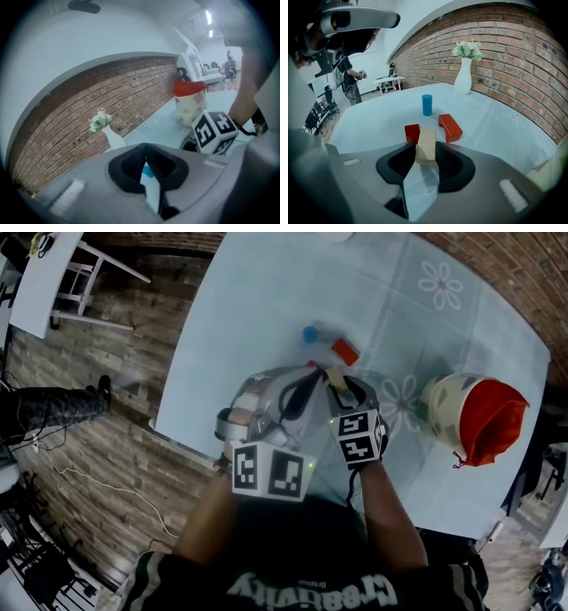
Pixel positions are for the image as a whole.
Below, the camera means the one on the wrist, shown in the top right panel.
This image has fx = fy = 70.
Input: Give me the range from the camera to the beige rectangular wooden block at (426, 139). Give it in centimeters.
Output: 10.6 cm
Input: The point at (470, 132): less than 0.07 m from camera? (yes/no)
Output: no
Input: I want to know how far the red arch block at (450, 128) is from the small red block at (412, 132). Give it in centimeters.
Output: 7.5 cm
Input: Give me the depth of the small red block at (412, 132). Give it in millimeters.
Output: 126 mm
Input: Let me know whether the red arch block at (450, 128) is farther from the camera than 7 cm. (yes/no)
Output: yes
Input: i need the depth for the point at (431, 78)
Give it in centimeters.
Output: 74.7 cm
